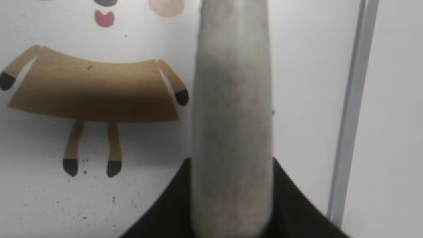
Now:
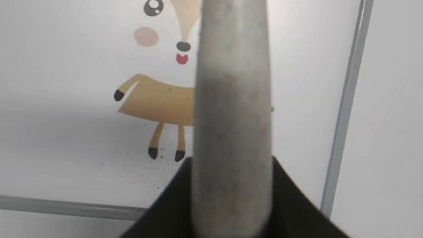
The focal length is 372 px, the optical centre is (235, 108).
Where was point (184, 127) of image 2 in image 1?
[118, 125]
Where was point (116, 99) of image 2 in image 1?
[2, 87]
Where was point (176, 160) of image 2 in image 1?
[109, 175]
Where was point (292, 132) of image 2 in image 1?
[281, 123]
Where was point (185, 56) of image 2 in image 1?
[110, 14]
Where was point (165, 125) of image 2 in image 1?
[86, 123]
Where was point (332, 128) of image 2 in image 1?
[338, 113]
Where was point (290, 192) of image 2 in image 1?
on the gripper
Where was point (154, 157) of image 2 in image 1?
[73, 173]
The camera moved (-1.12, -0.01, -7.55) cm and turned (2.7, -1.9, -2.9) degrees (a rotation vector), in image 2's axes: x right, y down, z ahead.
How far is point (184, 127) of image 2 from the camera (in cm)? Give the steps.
Match in image 1: (118, 125)
Lens distortion: small
Corrected for the turn = (118, 125) rotated by (-2.7, 1.9, 2.9) degrees = (130, 137)
Parallax in x = 130 − 184 = -54 px
Pixels from centre = 130 − 235 = -105 px
Depth = (focal length × move right − pixels from centre × move ahead) / parallax = (372 × (-1.12) − (-105) × (-7.55)) / (-54) = (-416.64 − 792.75) / (-54) = -1209.39 / (-54) = 22.4 cm
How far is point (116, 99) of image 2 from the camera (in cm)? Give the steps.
Match in image 1: (2, 87)
Lens distortion: small
Corrected for the turn = (2, 87) rotated by (-2.7, 1.9, 2.9) degrees = (20, 94)
Parallax in x = 20 − 116 = -96 px
Pixels from centre = 20 − 235 = -215 px
Depth = (focal length × move right − pixels from centre × move ahead) / parallax = (372 × (-1.12) − (-215) × (-7.55)) / (-96) = (-416.64 − 1623.25) / (-96) = -2039.89 / (-96) = 21.2 cm
